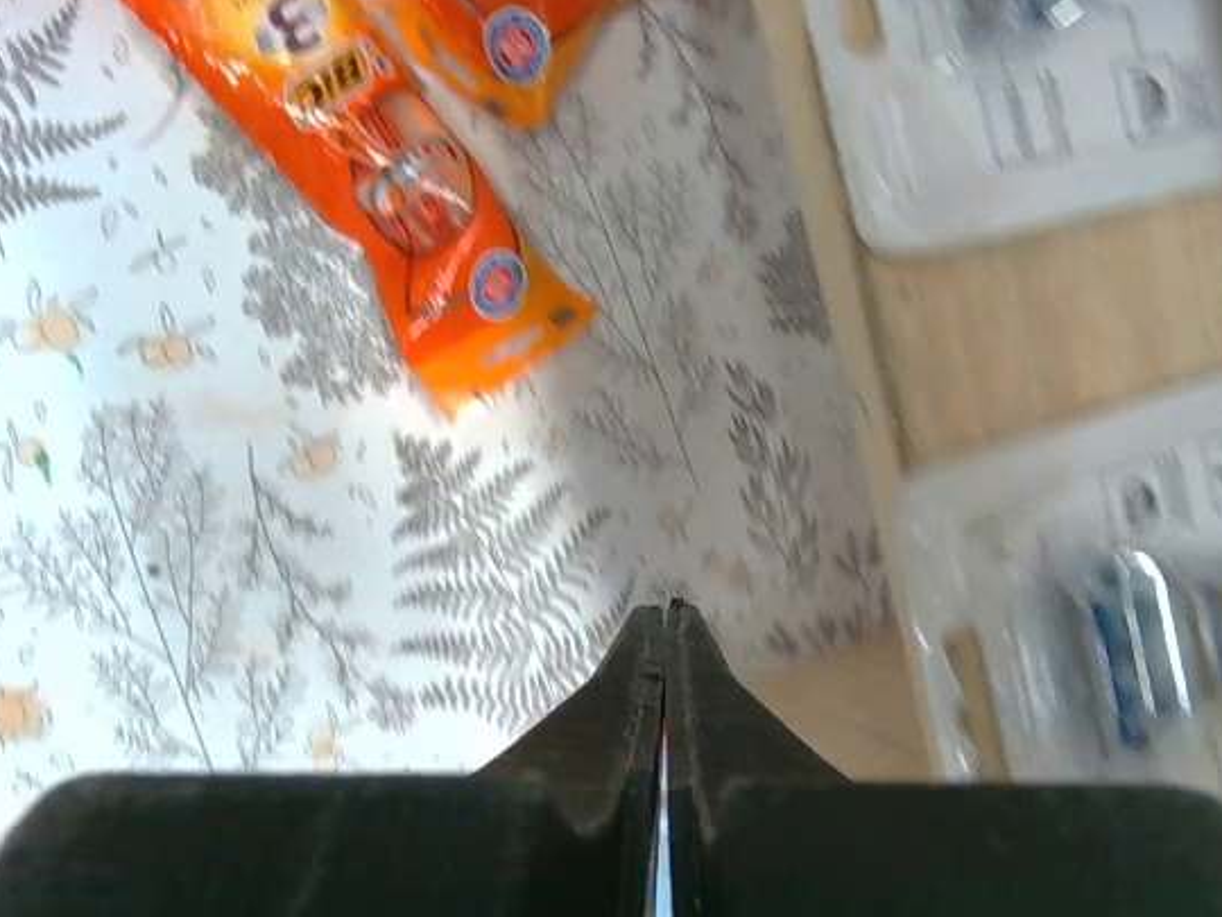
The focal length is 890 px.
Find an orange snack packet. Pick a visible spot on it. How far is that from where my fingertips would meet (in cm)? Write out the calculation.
Where the fingertips would meet: pixel (667, 624), depth ≈ 14.9 cm
Orange snack packet: pixel (274, 35), depth ≈ 29.0 cm
Ahead = object depth − fingertip depth = 29.0 − 14.9 = 14.1 cm
Right of the fingertips ≈ -13.1 cm
Down from the fingertips ≈ -17.6 cm
Total distance = √(ahead² + right² + down²) = √(14.1² + (-13.1)² + (-17.6)²) = 26.1 cm
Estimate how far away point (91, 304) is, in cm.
30.5
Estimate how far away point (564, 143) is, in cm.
35.8
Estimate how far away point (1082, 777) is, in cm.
18.2
